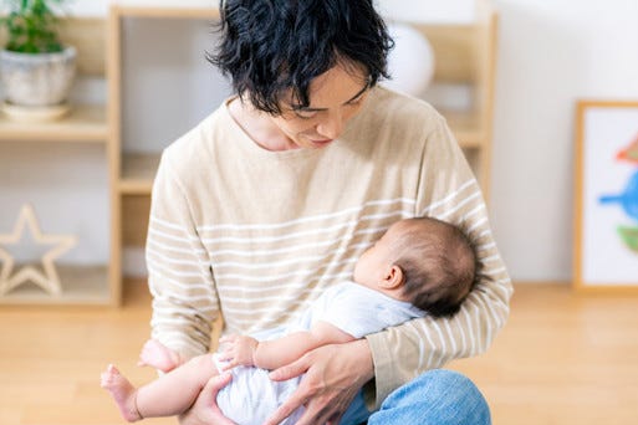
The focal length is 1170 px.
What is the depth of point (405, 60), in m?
3.02
